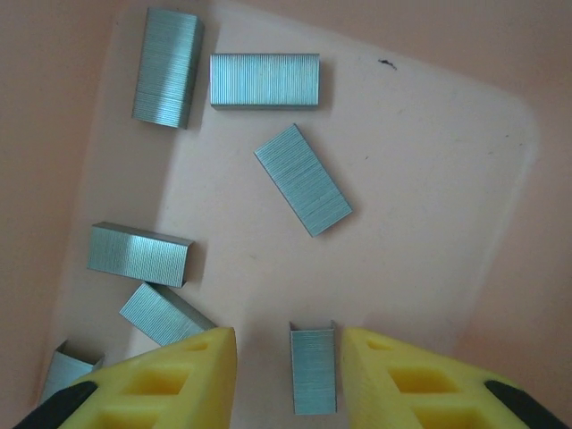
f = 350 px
Distance from the claw tips to the grey metal staples is estimated at 0.04 metres.
